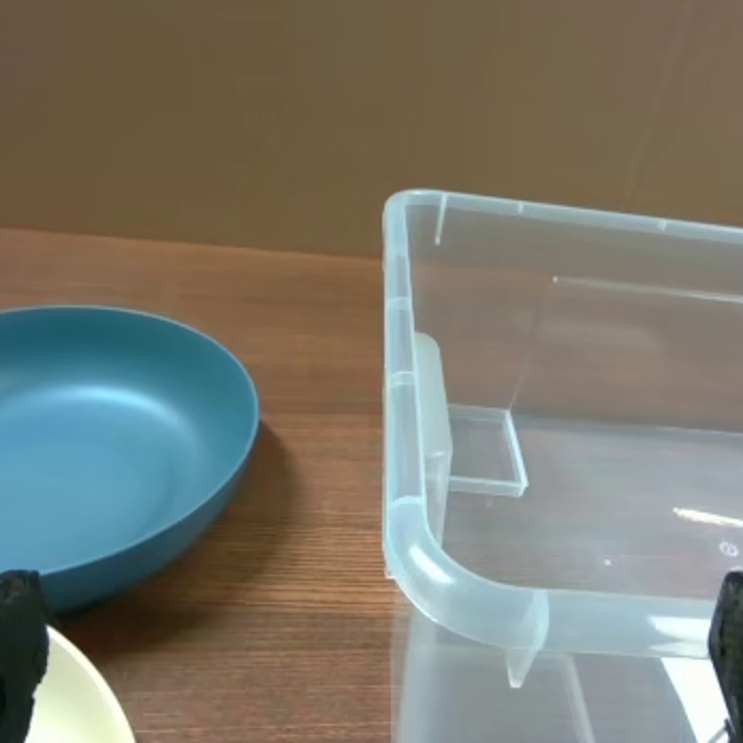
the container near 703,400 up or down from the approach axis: down
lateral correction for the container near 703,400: right
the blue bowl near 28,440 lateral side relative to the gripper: left
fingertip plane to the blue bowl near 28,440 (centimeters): 23.6
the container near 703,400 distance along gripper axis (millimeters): 303
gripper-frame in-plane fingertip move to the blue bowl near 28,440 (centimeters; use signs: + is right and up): [-18.6, -12.5]
